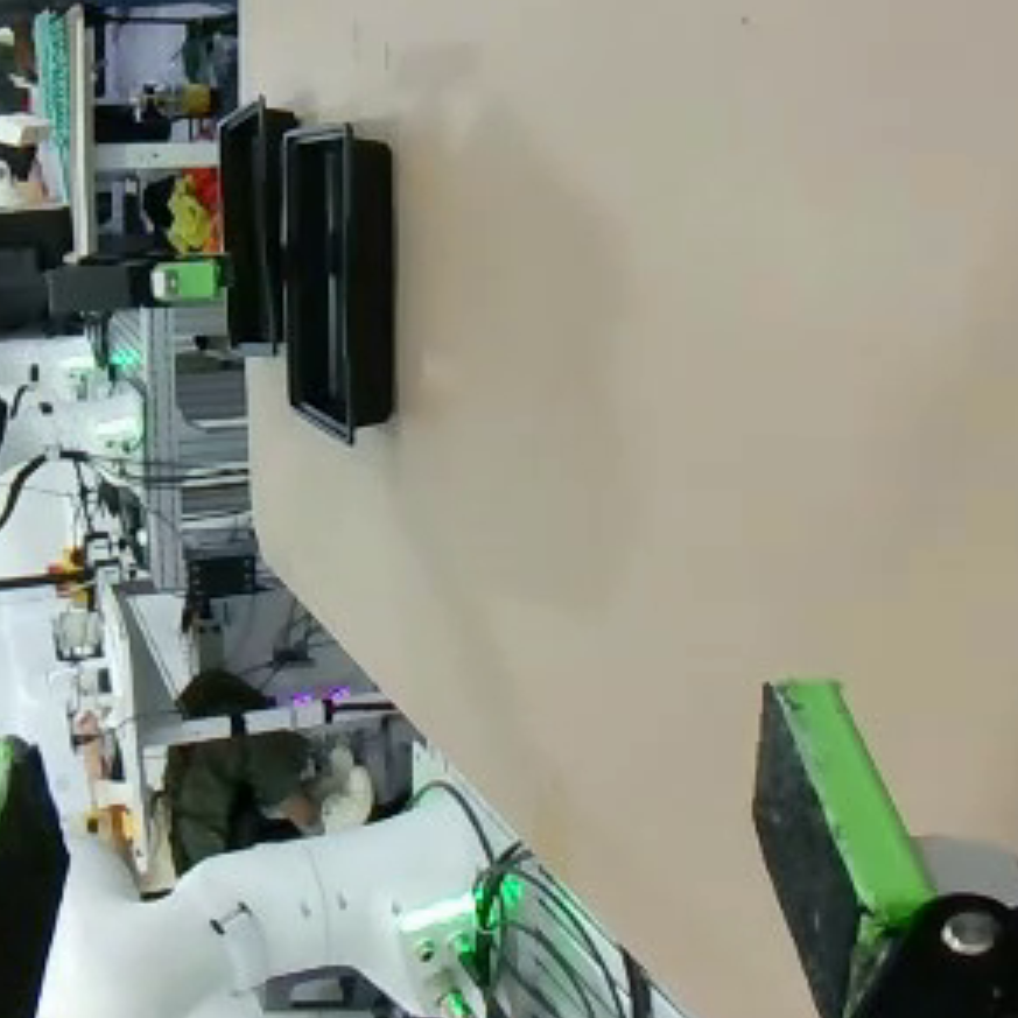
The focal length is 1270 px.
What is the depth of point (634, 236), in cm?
48.8
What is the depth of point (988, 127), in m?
0.314
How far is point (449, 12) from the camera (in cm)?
63.7
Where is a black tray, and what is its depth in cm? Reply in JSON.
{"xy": [334, 169], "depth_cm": 74.1}
